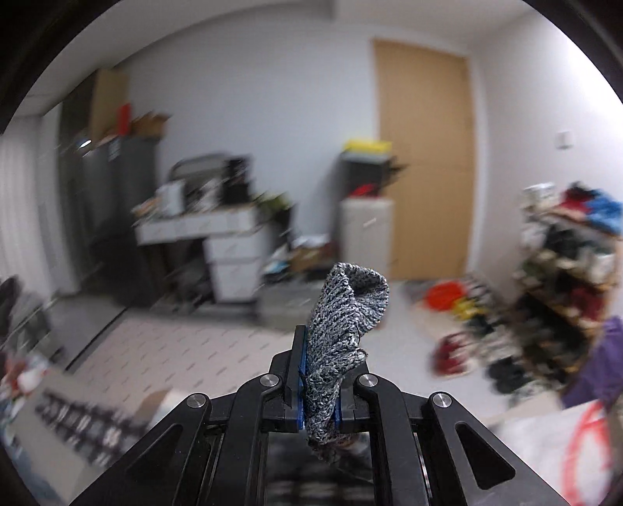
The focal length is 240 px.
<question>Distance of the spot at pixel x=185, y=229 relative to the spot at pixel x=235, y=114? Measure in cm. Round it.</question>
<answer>Around 98 centimetres.</answer>
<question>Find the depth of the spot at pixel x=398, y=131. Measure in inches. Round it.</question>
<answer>Maybe 62 inches.</answer>
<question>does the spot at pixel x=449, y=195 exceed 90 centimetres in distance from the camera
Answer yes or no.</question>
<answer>yes</answer>
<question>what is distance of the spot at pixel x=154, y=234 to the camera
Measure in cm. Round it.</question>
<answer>It's 145 centimetres away.</answer>
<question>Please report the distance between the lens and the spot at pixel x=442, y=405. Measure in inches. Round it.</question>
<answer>Estimated at 3 inches.</answer>
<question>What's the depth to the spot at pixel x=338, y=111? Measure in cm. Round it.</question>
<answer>I'd say 153 centimetres.</answer>
